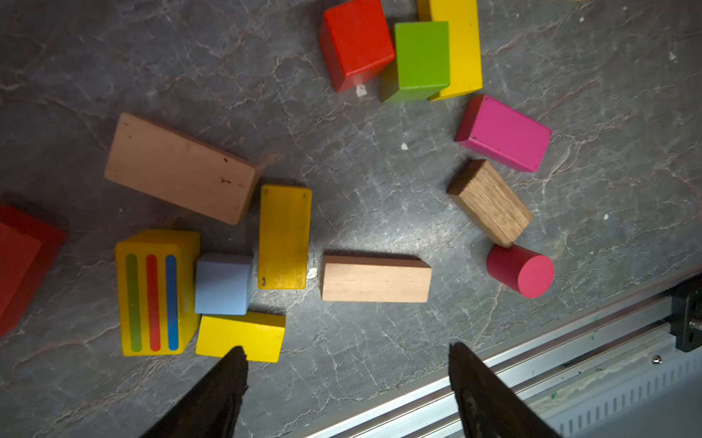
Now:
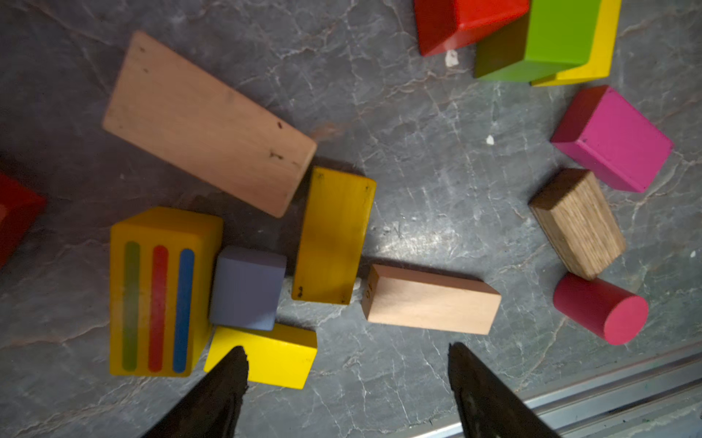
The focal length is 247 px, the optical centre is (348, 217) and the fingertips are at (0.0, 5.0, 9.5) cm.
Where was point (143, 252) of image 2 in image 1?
[139, 260]
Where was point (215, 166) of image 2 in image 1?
[184, 194]
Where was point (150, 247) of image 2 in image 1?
[143, 256]
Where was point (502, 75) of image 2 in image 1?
[399, 98]
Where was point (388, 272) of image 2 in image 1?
[333, 259]
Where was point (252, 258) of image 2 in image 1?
[223, 259]
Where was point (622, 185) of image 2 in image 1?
[519, 168]
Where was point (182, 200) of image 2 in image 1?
[167, 222]
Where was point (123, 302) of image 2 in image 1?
[127, 301]
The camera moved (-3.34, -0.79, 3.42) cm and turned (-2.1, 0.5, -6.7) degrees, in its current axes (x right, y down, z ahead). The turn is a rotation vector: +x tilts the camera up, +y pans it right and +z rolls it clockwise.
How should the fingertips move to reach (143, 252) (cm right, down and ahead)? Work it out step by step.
In image 1: (139, 260)
Lens distortion: small
Corrected for the turn = (139, 260) rotated by (2.1, -0.5, 6.7) degrees = (133, 226)
Shift in y = 226 - 252 = -26 px
Pixels from centre = 226 - 217 = 9 px
Depth = (focal length · move down - pixels from centre · move ahead) / shift = (247 · (-0.79) - 9 · 3.42) / (-26) = (-195.13 - 30.78) / (-26) = -225.91 / (-26) = 8.7 cm
Right of the camera = (x - centre x) · depth / focal length = (143 - 348) · 8.7 / 247 = -7.2 cm
Down from the camera = (y - centre y) · depth / focal length = (252 - 217) · 8.7 / 247 = 1.2 cm
From the fingertips = (right, down, depth) - fingertips = (-7.2, 1.2, 8.7) - (0.0, 5.0, 9.5) = (-7.2, -3.8, -0.8) cm
Between the fingers? no
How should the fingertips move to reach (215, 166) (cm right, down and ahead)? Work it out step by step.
In image 1: (184, 194)
Lens distortion: small
Corrected for the turn = (184, 194) rotated by (2.1, -0.5, 6.7) degrees = (184, 165)
Shift in x = 184 - 215 = -31 px
Pixels from centre = 184 - 348 = -164 px
Depth = (focal length · move right - pixels from centre · move ahead) / shift = (247 · (-3.34) - (-164) · 3.42) / (-31) = (-824.98 - (-560.88)) / (-31) = -264.1 / (-31) = 8.5 cm
Right of the camera = (x - centre x) · depth / focal length = (215 - 348) · 8.5 / 247 = -4.6 cm
Down from the camera = (y - centre y) · depth / focal length = (166 - 217) · 8.5 / 247 = -1.8 cm
From the fingertips = (right, down, depth) - fingertips = (-4.6, -1.8, 8.5) - (0.0, 5.0, 9.5) = (-4.6, -6.8, -1.0) cm
Between the fingers? no
